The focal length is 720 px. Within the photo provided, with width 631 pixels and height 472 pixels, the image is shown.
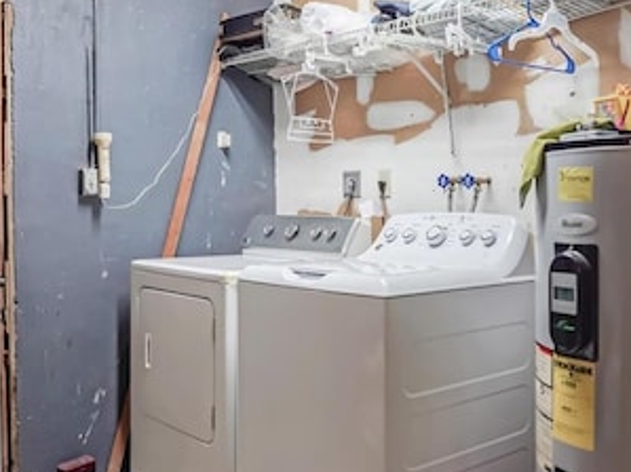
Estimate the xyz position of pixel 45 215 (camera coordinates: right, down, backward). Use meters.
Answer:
(-1.07, -0.09, -3.02)

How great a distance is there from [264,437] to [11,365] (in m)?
1.19

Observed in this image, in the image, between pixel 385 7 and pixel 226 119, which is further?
pixel 226 119

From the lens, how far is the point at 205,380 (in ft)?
8.68

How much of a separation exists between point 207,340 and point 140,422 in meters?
0.70

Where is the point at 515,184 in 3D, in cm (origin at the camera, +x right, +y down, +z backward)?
(73, -19, -255)

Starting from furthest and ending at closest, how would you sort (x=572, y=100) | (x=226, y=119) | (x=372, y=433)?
(x=226, y=119)
(x=572, y=100)
(x=372, y=433)

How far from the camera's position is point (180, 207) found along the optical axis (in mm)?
3343

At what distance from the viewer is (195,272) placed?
2678mm

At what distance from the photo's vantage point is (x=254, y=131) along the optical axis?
11.7ft

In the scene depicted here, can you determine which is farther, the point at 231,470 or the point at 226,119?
the point at 226,119

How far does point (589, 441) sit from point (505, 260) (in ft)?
2.13

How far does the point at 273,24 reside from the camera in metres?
3.03

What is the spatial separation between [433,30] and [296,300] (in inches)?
43.0

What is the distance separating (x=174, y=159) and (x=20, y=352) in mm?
1008

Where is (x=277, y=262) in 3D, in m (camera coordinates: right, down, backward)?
(-0.14, 0.10, -2.88)

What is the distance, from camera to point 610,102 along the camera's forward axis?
6.97 feet

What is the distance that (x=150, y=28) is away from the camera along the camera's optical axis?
10.6 ft

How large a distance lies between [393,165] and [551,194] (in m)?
1.26

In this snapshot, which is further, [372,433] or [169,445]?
[169,445]

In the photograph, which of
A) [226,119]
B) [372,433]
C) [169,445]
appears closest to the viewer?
[372,433]

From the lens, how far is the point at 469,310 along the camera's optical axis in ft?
6.84

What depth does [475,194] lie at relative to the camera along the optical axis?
268 centimetres
